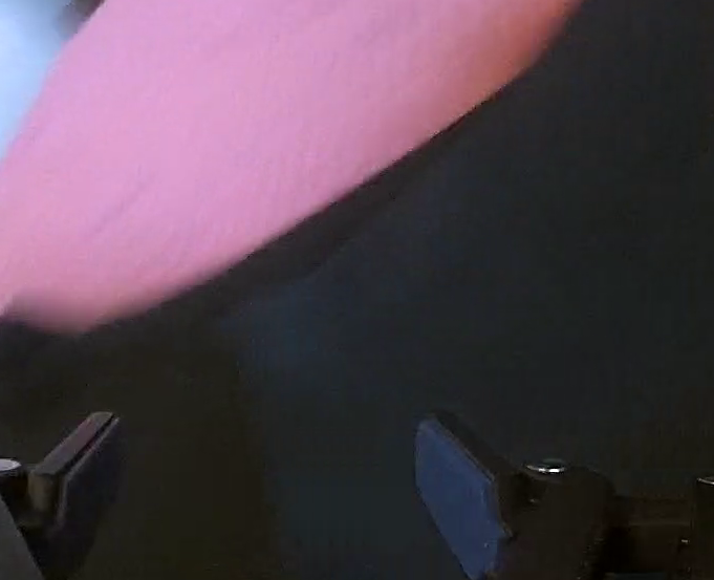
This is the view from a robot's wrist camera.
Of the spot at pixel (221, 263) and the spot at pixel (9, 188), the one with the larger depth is the spot at pixel (9, 188).
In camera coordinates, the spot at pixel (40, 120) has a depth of 64 cm.
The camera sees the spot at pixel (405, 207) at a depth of 28 cm.
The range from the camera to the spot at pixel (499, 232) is 25 cm.
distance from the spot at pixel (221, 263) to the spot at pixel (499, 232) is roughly 14 cm
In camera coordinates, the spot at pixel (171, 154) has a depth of 43 cm.
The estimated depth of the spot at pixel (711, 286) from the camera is 19 cm.
